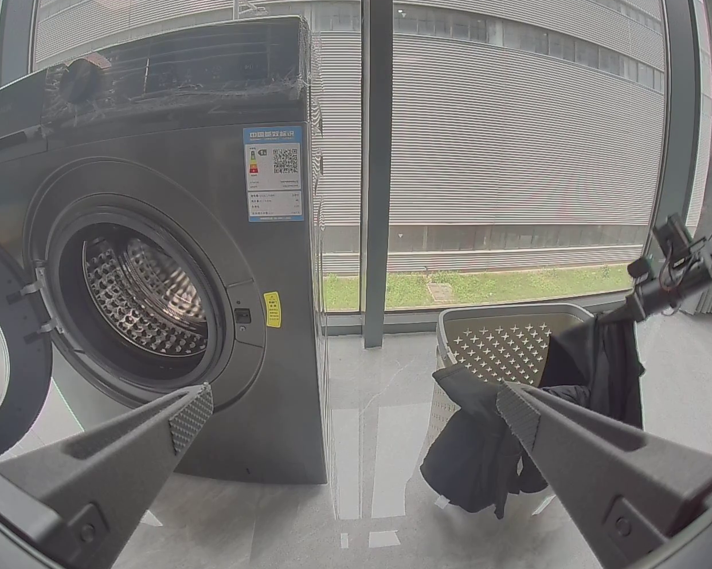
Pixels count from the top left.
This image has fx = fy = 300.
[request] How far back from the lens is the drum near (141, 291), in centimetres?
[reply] 57.3 cm
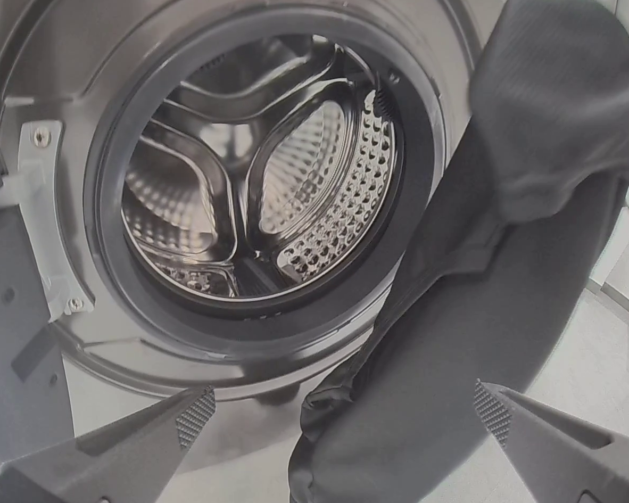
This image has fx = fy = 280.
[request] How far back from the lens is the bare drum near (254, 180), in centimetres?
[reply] 47.9 cm
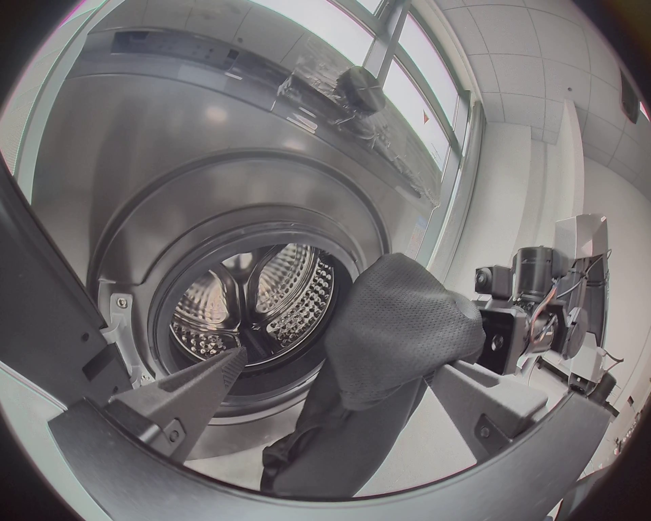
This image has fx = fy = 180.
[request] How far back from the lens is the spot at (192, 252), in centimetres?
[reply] 13.3 cm
